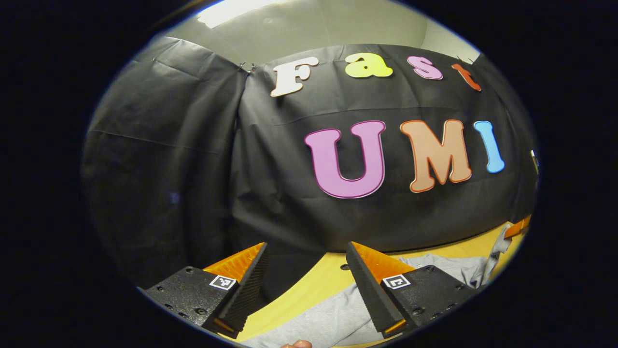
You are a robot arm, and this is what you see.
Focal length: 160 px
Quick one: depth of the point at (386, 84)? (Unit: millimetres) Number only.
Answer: 535
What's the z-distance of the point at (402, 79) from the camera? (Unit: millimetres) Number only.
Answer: 502
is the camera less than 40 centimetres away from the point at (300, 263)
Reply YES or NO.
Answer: NO.
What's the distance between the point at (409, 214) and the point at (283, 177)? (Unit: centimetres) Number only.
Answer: 55.3
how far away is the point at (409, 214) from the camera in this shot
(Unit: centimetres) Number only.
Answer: 48.6
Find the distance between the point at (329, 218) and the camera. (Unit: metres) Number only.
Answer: 0.609
